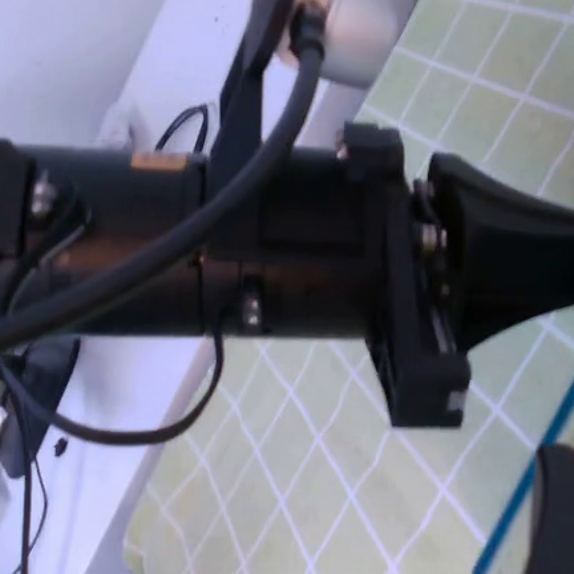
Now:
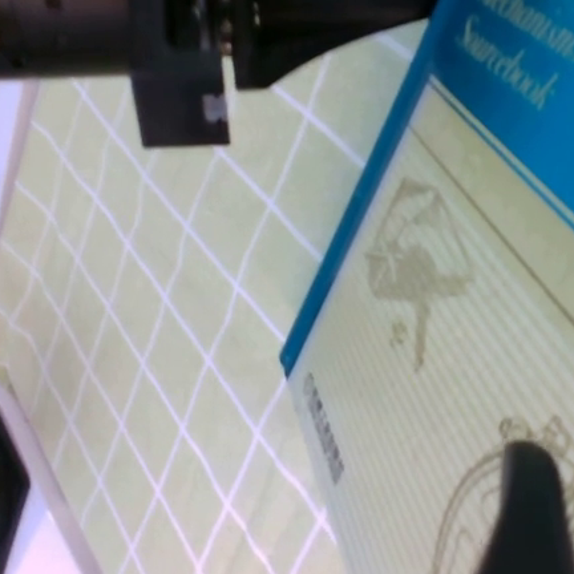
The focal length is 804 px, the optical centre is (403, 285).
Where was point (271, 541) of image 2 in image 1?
out of view
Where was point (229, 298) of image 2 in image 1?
[430, 501]
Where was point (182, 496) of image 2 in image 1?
out of view
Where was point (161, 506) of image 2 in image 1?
out of view
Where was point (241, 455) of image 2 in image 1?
out of view
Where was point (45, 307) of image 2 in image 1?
[207, 496]
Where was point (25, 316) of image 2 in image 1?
[181, 504]
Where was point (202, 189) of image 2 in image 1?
hidden
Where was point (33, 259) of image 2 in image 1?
[205, 448]
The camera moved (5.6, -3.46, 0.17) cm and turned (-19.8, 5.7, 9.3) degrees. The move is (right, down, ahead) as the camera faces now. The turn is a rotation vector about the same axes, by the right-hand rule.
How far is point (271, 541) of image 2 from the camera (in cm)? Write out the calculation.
In image 1: out of view, so can't triangulate
Depth ≈ 31.8 cm
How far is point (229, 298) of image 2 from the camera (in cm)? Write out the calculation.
In image 1: (430, 501)
Lens distortion: small
Without the rotation = (430, 501) rotated by (19.8, -5.7, -9.3) degrees = (361, 219)
Shift in x = 361 - 229 = 132 px
Pixels from centre = 361 - 403 = -42 px
Depth = (focal length · move right - pixels from centre · move ahead) / shift = (804 · 5.6 - (-42) · 0.17) / 132 = (4502.4 - (-7.14)) / 132 = 4509.54 / 132 = 34.2 cm
